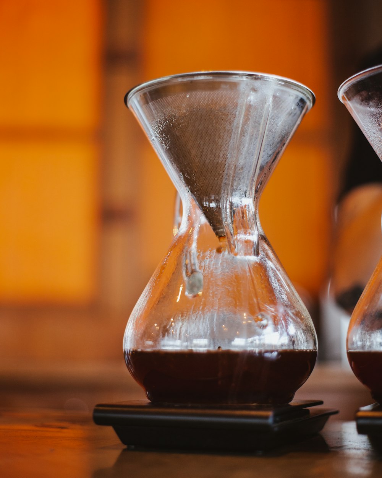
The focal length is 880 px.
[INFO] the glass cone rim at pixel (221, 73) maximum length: 12.8 centimetres
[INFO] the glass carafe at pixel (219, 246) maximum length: 22.8 centimetres
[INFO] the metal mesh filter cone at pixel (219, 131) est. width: 11.3 centimetres
